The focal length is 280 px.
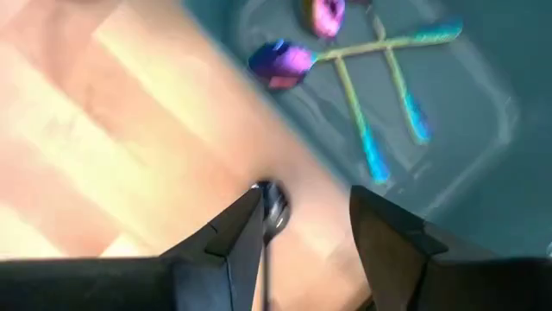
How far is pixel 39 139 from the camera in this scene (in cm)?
21.6

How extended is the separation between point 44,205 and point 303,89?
22.2 centimetres

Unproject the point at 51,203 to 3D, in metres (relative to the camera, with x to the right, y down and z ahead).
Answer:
(-0.176, 0.036, 0.218)

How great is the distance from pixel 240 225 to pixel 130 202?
0.598 feet

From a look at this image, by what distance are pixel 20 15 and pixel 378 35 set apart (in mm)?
275

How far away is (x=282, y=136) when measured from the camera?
0.746 ft

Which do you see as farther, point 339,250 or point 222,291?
point 339,250

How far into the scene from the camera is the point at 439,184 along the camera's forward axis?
0.781 feet

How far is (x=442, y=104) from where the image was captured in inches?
9.34

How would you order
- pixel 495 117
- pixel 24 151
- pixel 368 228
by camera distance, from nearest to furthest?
pixel 368 228 < pixel 24 151 < pixel 495 117

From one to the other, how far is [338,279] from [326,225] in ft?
0.152

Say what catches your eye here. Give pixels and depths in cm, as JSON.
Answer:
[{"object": "dark spoon", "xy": [273, 206], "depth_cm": 22.4}]

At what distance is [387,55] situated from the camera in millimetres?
233

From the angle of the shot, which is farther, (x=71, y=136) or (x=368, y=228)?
(x=71, y=136)

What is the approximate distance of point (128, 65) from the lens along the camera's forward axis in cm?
21.9

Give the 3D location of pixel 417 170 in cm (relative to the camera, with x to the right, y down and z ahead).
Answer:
(11.9, 1.1, 23.8)

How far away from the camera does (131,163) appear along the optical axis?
22.1 centimetres

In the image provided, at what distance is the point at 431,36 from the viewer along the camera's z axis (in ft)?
0.768
